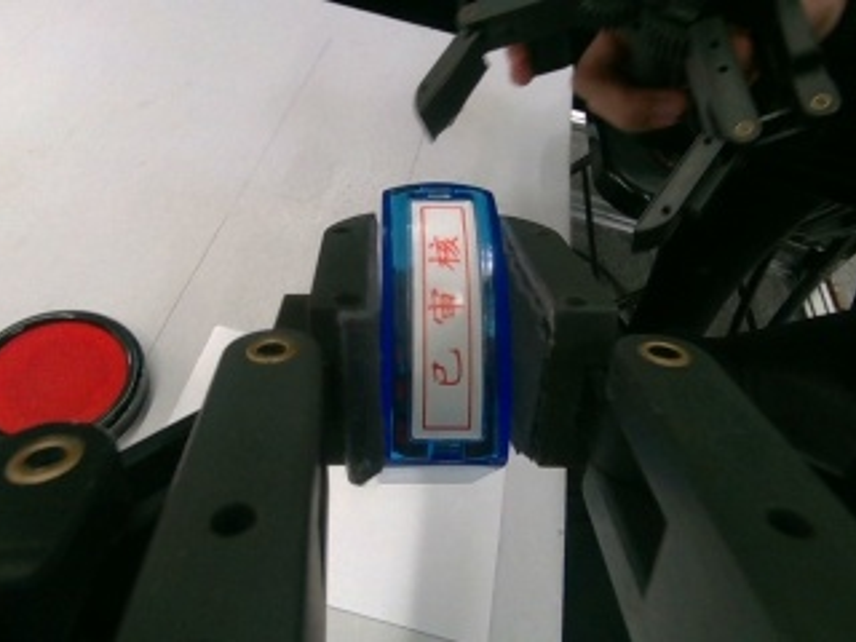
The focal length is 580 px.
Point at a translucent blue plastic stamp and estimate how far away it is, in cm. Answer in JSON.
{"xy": [445, 295], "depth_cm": 9.0}
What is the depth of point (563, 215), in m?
0.378
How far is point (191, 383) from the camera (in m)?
0.260
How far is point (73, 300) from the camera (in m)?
0.275
